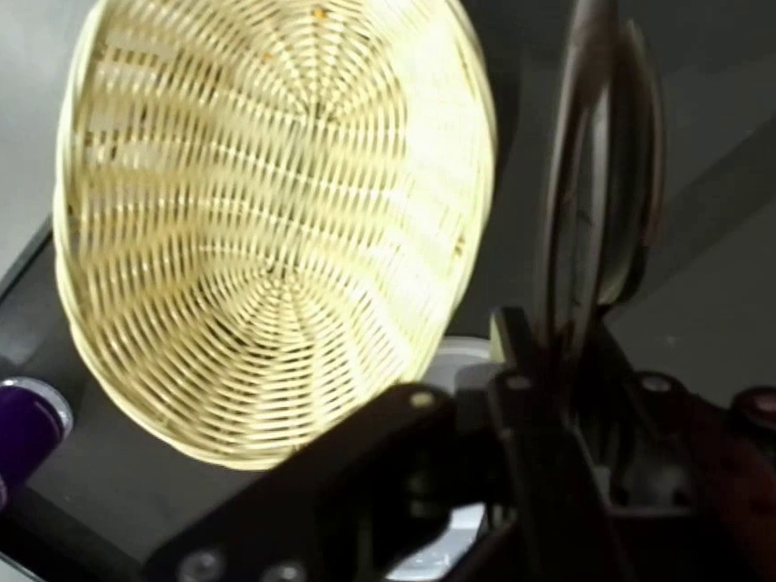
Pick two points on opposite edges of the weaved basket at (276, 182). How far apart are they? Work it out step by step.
True size ≈ 16.2 cm
Opposite edges: (53, 214), (488, 214)
Size in the image = 488 − 53 = 435 px
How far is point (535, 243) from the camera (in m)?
0.31
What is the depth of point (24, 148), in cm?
111.4
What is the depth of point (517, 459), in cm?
9.6
